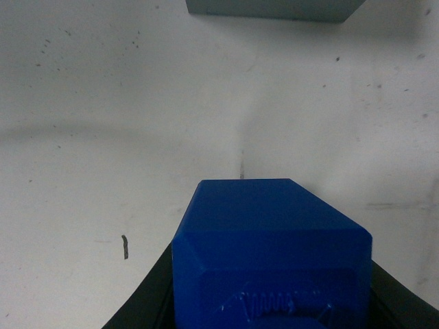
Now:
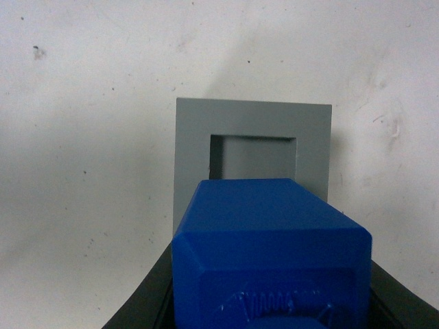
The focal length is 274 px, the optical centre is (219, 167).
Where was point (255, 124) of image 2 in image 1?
out of view
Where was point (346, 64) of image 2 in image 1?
out of view
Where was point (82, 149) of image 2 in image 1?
out of view
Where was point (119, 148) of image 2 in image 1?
out of view
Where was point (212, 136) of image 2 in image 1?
out of view
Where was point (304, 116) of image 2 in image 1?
out of view
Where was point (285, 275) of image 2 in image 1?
on the gripper
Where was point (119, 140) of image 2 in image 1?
out of view
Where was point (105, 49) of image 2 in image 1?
out of view
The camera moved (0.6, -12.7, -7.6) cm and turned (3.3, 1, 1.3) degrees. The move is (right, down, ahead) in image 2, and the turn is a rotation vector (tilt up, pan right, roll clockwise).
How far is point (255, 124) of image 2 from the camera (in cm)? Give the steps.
In image 1: out of view, so can't triangulate
Estimated depth ≈ 15.4 cm
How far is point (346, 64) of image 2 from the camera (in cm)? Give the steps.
In image 1: out of view, so can't triangulate
Estimated depth ≈ 23.5 cm
